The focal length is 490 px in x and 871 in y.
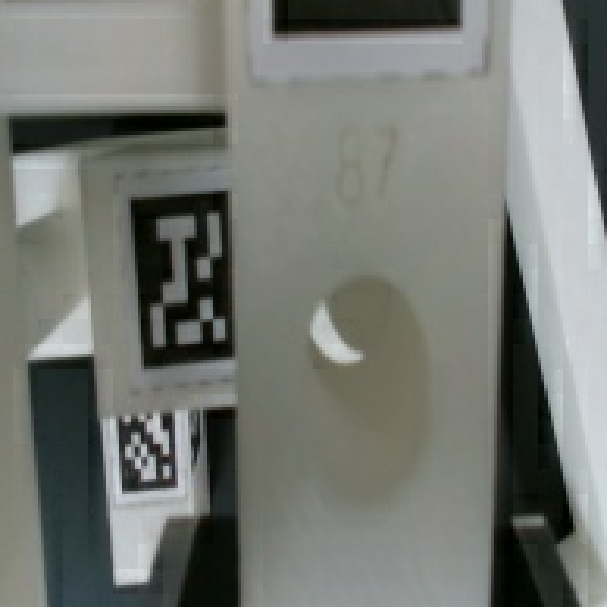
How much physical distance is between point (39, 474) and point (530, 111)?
20.9cm

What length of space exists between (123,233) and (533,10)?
0.137m

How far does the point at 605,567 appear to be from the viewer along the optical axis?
191 mm

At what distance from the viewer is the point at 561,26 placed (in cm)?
16.2

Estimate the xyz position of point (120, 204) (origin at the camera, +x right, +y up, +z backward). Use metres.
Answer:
(-0.036, 0.011, -0.098)

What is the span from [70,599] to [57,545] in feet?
0.048

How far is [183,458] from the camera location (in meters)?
0.182

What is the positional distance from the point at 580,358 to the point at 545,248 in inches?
1.03

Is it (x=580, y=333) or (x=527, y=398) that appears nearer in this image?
(x=580, y=333)

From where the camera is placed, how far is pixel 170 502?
184 millimetres

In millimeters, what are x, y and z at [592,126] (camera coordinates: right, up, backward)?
(117, 40, -197)

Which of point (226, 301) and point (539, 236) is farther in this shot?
point (539, 236)

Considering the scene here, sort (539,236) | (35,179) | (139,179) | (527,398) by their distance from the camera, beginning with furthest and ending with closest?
(527,398) → (539,236) → (35,179) → (139,179)

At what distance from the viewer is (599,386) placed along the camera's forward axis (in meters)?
0.177

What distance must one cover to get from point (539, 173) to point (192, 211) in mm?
126

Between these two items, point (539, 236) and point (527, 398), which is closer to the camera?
point (539, 236)

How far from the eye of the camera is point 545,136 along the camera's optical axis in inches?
6.56

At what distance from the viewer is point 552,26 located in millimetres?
162

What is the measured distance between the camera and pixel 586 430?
179 millimetres

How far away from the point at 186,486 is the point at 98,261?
9.4 centimetres

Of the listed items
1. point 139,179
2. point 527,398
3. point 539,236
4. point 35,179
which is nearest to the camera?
point 139,179

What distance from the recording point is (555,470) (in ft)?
0.701

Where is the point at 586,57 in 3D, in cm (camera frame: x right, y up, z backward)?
(11.2, 5.5, -19.3)
